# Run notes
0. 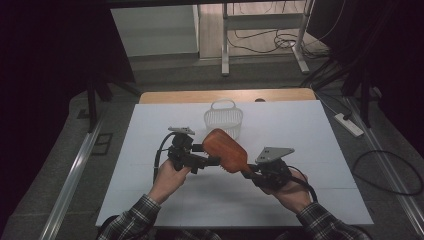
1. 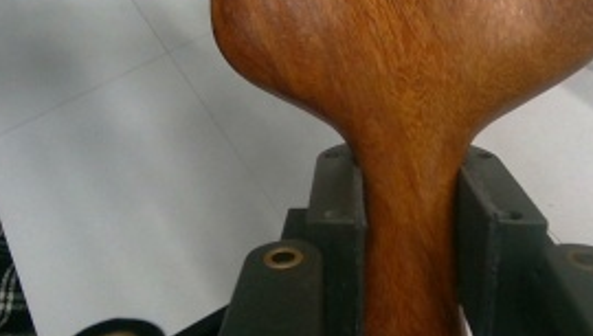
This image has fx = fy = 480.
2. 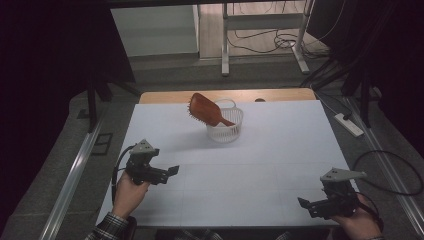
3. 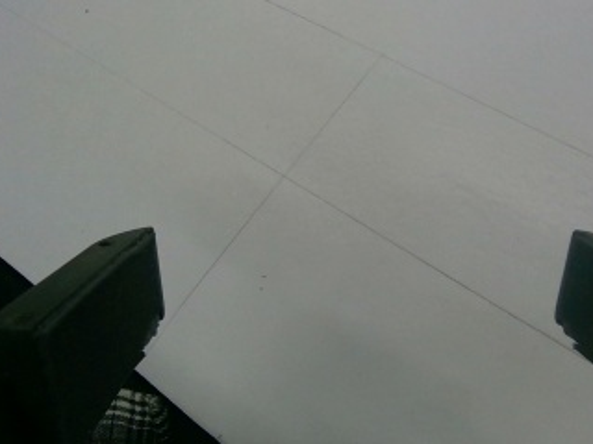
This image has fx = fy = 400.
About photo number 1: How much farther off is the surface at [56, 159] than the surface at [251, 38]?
Around 17.2cm.
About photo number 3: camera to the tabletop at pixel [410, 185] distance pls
Around 19.5cm.
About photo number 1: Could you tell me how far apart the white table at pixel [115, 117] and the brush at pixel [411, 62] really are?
Around 21.9cm.
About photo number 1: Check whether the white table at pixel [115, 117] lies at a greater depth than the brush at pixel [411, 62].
Yes.
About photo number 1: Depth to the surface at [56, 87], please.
Around 28.2cm.
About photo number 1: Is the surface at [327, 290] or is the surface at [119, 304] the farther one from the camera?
The surface at [119, 304].
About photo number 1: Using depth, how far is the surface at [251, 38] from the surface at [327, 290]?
Around 4.5cm.
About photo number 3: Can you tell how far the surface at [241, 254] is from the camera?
Around 19.0cm.
